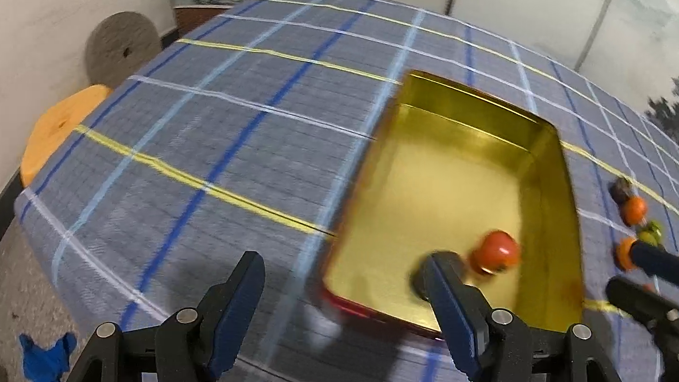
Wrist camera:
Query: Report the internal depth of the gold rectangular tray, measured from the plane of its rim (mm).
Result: 45
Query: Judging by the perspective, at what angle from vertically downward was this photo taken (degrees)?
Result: 36
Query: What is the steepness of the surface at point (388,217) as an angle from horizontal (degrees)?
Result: 2
